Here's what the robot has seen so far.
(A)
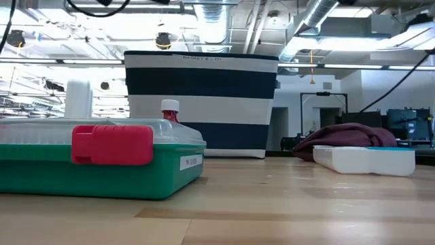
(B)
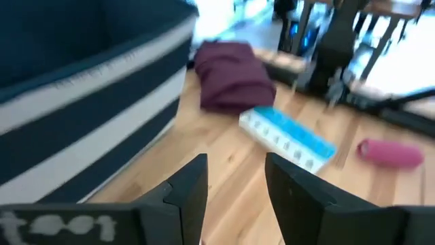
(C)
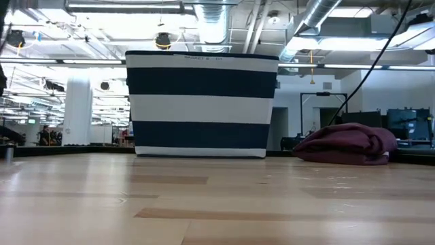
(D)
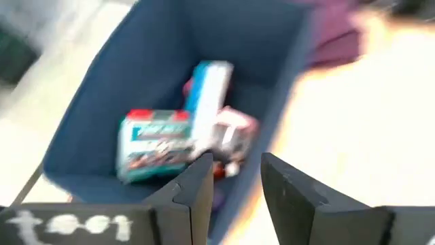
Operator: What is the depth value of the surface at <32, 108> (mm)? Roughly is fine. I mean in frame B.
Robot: around 185 millimetres
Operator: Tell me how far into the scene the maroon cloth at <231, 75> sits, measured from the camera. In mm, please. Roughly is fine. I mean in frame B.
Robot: around 521 millimetres
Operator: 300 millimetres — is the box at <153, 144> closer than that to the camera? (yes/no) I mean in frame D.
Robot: no
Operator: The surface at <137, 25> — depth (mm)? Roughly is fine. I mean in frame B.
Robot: around 418 millimetres
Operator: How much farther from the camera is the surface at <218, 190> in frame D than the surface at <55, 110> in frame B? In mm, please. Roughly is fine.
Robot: 269 millimetres
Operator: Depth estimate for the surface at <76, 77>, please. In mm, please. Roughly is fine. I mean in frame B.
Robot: around 199 millimetres
